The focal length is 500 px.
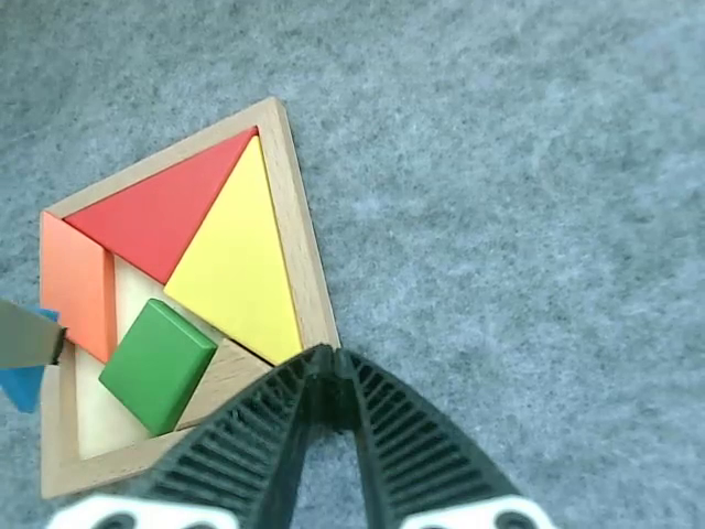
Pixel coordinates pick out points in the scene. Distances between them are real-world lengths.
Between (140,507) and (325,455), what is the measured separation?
0.082 m

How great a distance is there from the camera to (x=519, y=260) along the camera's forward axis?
0.148 meters

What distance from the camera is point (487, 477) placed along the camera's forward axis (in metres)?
0.085

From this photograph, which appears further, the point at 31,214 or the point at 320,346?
the point at 31,214

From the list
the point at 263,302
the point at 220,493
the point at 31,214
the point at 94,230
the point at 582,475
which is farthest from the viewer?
the point at 31,214

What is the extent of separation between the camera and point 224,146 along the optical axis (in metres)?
0.188

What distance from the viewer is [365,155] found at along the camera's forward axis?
177 mm

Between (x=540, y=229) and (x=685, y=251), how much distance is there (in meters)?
0.037

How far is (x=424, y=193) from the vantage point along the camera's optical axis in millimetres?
165

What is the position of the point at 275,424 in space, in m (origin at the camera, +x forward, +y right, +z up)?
(0.101, -0.018, -0.033)

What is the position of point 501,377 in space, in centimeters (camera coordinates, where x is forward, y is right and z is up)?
(14.1, 3.8, -3.2)

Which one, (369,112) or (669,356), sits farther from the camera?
(369,112)

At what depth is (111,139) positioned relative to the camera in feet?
0.741

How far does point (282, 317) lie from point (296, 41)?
0.117 metres

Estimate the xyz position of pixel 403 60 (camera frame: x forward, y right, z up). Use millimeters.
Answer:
(183, 14, 75)

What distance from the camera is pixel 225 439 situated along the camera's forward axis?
9.4 cm

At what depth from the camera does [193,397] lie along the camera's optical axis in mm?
162

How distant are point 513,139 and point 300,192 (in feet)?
0.241

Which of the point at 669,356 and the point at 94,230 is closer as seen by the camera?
the point at 669,356

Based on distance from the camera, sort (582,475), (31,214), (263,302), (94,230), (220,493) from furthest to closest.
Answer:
(31,214) → (94,230) → (263,302) → (582,475) → (220,493)

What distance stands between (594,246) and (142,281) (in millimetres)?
160

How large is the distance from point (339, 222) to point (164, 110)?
106 mm

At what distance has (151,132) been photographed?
0.218 metres
